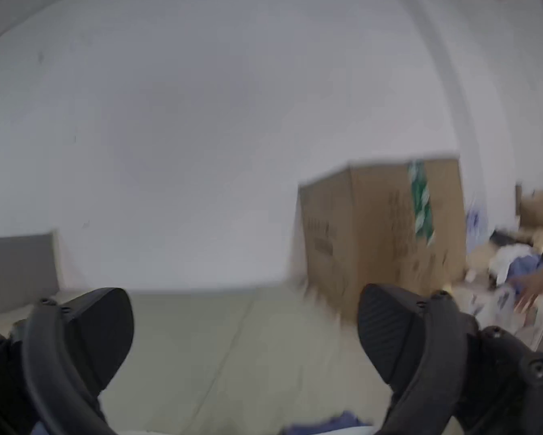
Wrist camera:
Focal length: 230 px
Question: Please compare the spot at pixel x=366, y=365 and the spot at pixel x=172, y=313 and say which is nearer to the camera.
Answer: the spot at pixel x=366, y=365

Question: Is the spot at pixel x=123, y=116 nearer than 60 cm to the camera or not? (yes/no)
Answer: no

Question: Does the spot at pixel x=302, y=108 fall at a range of less than 80 cm from the camera? (yes/no)
Answer: no

Question: Can you tell if the spot at pixel x=113, y=214 is more than 70 cm away from the camera? (yes/no)
Answer: yes

Question: Depth reading at the spot at pixel x=276, y=293? Use centimeters.
Answer: 114.0 cm

Question: Estimate the true distance between the spot at pixel x=366, y=365 and the spot at pixel x=175, y=252. Use centimeters.
Answer: 103.6 cm

